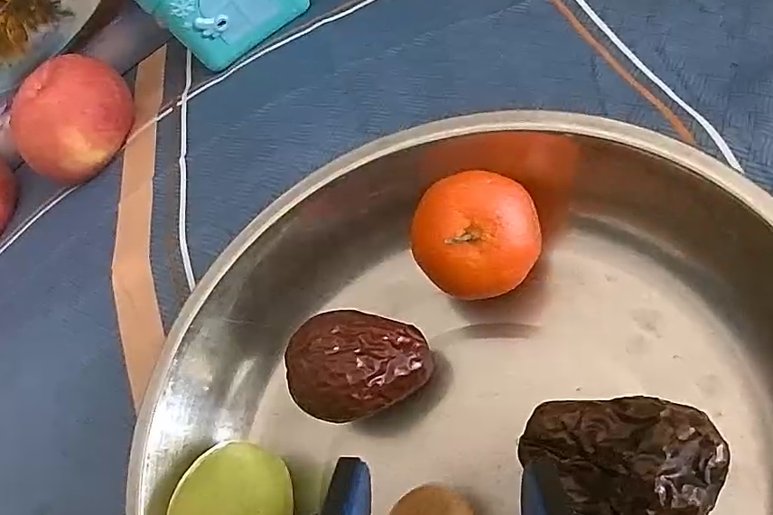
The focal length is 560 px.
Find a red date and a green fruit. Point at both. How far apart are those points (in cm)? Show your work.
Red date: at (358, 365), depth ≈ 16.0 cm
Green fruit: at (229, 514), depth ≈ 15.0 cm
Offset across the image ≈ 5.9 cm
Depth offset = 16.0 - 15.0 = 1.0 cm
Straight-line distance = √(offset across the image² + depth offset²) = √(5.9² + 1.0²) = 6.0 cm
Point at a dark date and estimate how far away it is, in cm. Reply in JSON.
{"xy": [634, 466], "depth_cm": 12.3}
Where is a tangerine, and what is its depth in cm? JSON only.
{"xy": [476, 234], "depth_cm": 15.5}
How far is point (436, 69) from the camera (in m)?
0.219
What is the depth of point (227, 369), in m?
0.185
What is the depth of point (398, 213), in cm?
18.6
